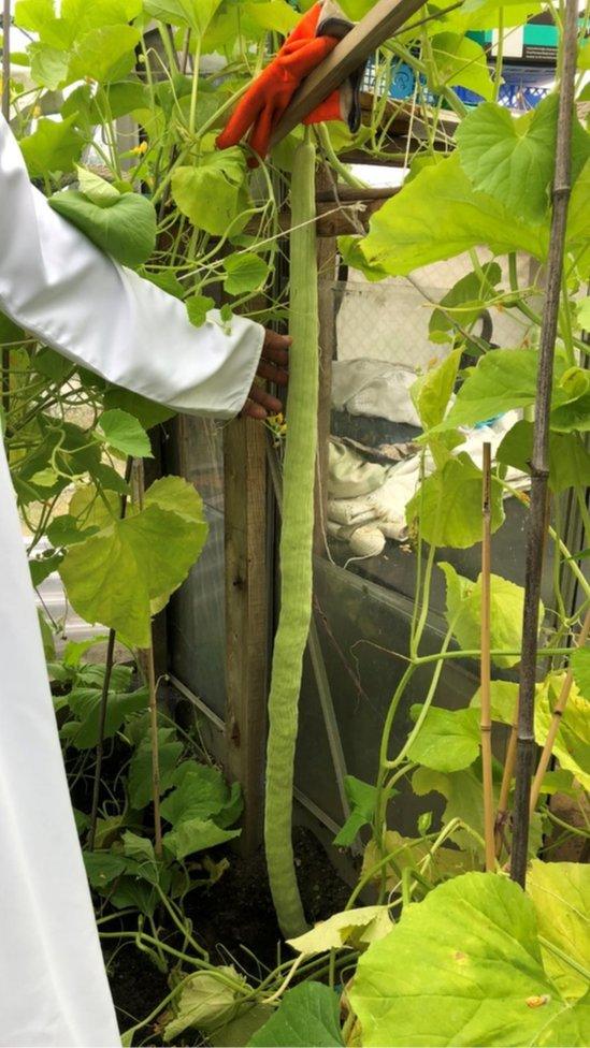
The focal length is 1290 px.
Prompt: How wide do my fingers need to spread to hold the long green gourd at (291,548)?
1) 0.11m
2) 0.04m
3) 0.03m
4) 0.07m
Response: 2

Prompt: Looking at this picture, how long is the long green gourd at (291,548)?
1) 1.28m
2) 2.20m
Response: 1

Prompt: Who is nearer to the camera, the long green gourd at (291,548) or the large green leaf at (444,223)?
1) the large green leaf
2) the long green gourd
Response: 1

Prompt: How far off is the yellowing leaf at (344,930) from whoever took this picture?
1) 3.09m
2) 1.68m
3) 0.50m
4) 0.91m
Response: 2

